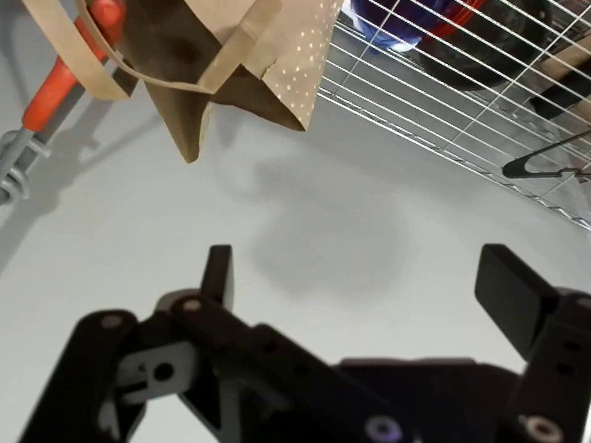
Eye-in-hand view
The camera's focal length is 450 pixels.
**Question:** Tell me how far into the scene pixel (74, 364) sits, measured from the camera. (in centimetres) Round it. Reply in plain English.
**Answer:** About 9 centimetres.

**Question:** Tell me how far into the scene pixel (401, 39) sits, measured from the camera. (in centimetres) Round it. Reply in plain English.
**Answer:** About 89 centimetres.

**Question:** Tell me how far into the scene pixel (487, 252) sits, measured from the camera. (in centimetres) Round it. Reply in plain English.
**Answer:** About 16 centimetres.

